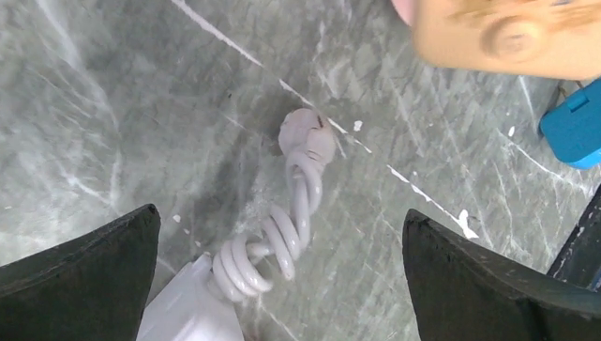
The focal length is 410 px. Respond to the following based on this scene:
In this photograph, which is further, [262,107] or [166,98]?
[262,107]

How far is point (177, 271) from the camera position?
24.1 centimetres

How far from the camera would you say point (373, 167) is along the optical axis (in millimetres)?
280

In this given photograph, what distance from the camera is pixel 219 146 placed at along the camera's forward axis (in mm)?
236

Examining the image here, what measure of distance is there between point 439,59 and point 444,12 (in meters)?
0.014

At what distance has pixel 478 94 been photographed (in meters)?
0.304

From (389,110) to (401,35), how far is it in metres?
0.050

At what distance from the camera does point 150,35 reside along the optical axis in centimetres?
21.0

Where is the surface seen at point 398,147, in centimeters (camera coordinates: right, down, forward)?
(6.9, -1.6, 28.5)

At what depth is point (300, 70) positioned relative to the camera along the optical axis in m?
0.246

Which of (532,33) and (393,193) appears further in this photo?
(393,193)

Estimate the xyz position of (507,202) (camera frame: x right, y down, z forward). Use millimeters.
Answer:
(173, 27, 339)

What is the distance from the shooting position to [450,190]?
31.2 cm

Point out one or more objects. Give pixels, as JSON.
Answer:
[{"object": "coiled white cable", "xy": [273, 244]}]

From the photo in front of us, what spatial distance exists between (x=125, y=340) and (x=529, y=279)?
0.354 feet

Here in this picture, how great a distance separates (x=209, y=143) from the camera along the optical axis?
0.765ft

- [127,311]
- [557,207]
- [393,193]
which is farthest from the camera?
[557,207]

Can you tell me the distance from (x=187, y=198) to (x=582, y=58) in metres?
0.196
